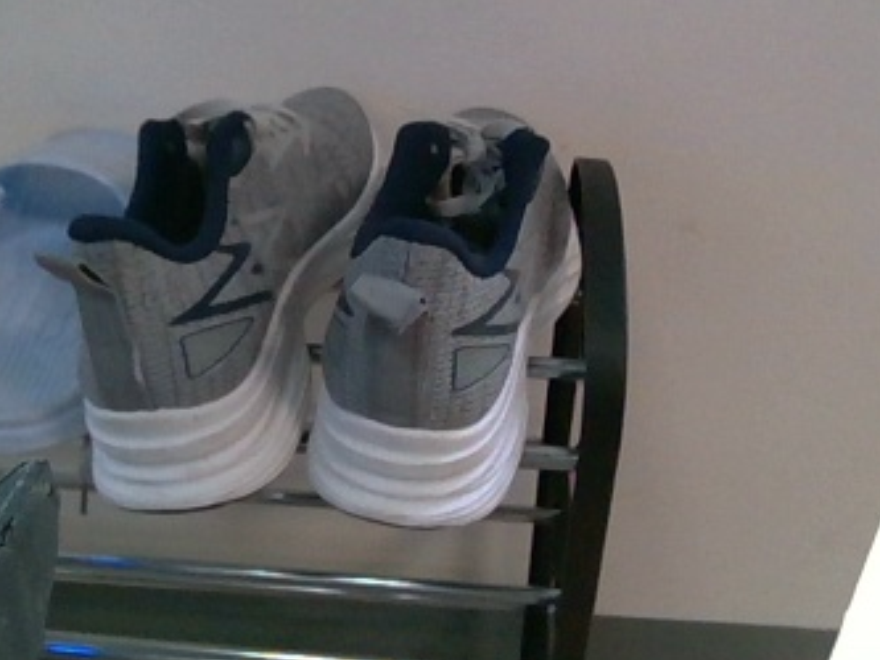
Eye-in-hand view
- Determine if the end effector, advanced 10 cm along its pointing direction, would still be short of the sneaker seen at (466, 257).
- yes
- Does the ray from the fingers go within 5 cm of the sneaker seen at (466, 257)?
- no
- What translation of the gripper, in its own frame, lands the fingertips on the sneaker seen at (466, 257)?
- 0.9 cm to the right, 10.0 cm down, 22.1 cm forward
